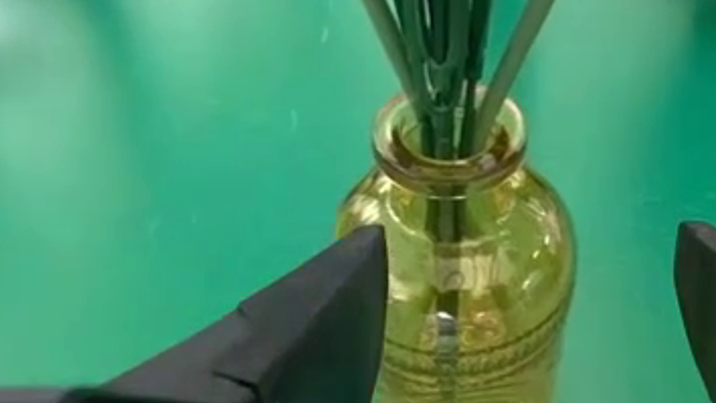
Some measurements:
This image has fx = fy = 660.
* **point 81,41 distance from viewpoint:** 44 cm
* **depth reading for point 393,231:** 14 cm
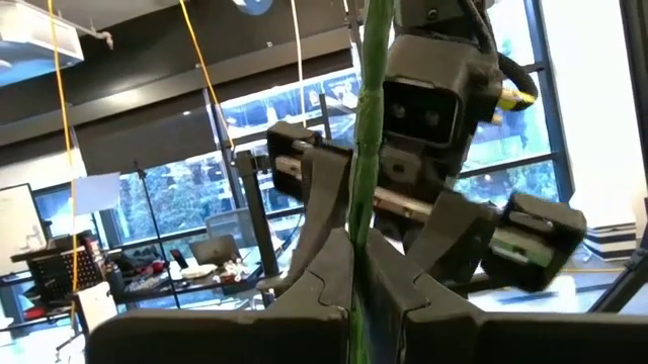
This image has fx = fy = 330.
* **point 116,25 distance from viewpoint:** 323 cm
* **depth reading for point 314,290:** 6 cm
